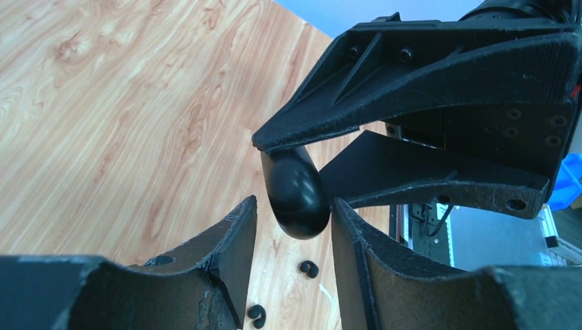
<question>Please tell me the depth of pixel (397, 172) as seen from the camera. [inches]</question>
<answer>6.3 in.</answer>
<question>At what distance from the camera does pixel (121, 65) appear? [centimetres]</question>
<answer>41.2 cm.</answer>
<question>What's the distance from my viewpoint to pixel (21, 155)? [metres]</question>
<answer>0.316 m.</answer>
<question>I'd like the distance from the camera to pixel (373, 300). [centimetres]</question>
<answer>6.8 cm.</answer>
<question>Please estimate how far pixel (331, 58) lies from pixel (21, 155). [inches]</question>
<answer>14.0 in.</answer>
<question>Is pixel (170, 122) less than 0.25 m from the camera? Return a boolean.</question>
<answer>False</answer>
